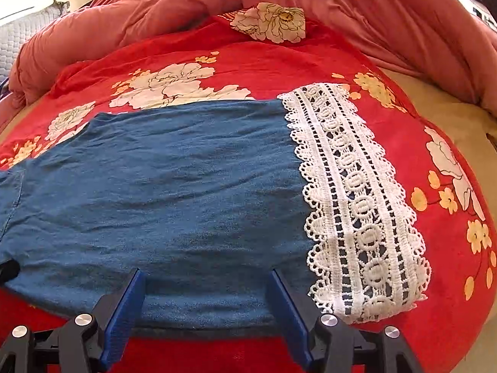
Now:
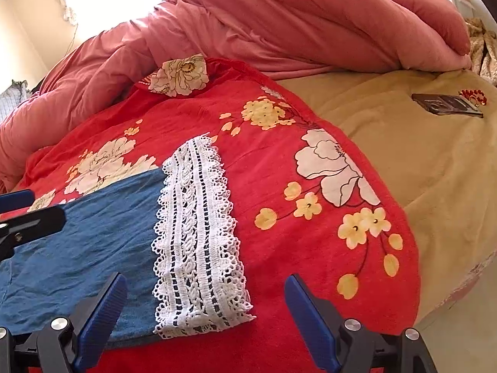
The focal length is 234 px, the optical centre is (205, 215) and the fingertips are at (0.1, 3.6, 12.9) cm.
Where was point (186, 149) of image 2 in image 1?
[319, 91]
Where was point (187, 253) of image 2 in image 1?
[362, 217]
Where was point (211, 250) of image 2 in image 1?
[397, 220]
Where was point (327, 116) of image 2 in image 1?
[431, 120]
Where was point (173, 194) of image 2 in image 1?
[313, 135]
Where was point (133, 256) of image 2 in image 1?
[271, 203]
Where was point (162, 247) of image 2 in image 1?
[319, 199]
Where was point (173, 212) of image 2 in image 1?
[321, 157]
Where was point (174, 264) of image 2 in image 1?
[341, 228]
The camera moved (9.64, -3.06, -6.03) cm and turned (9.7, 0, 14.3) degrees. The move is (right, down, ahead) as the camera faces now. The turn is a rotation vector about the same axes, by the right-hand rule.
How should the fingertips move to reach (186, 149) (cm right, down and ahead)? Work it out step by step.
In image 1: (319, 91)
Lens distortion: too large to triangulate
Depth by eye ≈ 25.3 cm
Right of the camera ≈ -2.1 cm
Down from the camera ≈ -7.3 cm
From the fingertips = (right, down, depth) - fingertips = (-2.1, -7.3, 25.3) - (0.1, 3.6, 12.9) = (-2.2, -10.9, 12.4) cm
Would the fingertips close on that exact spot? no
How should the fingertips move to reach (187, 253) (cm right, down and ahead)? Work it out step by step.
In image 1: (362, 217)
Lens distortion: too large to triangulate
Depth by eye ≈ 16.5 cm
Right of the camera = (x - centre x) · depth / focal length = (187 - 205) · 16.5 / 234 = -1.3 cm
Down from the camera = (y - centre y) · depth / focal length = (253 - 215) · 16.5 / 234 = 2.7 cm
From the fingertips = (right, down, depth) - fingertips = (-1.3, 2.7, 16.5) - (0.1, 3.6, 12.9) = (-1.4, -0.9, 3.6) cm
Would the fingertips close on that exact spot? no
